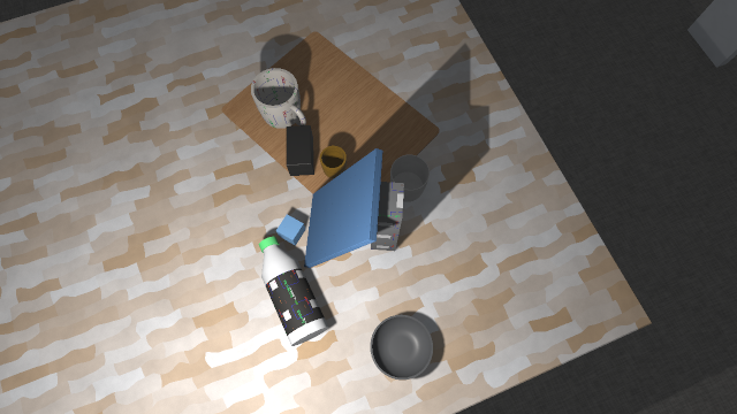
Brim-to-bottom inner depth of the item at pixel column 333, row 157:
35 mm
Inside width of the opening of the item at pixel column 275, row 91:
70 mm
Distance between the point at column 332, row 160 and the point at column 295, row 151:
72 mm
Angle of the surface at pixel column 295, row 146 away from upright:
90 deg
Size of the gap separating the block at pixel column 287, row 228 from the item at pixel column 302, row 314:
9 mm
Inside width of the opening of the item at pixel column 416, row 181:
62 mm
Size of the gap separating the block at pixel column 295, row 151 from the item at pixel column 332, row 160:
14 mm
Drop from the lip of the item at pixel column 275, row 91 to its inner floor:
74 mm
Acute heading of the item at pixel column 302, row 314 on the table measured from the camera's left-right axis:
63 deg
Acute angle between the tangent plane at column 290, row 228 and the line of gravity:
89 deg
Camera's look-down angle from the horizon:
70 deg
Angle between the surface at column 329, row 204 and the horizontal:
61 deg
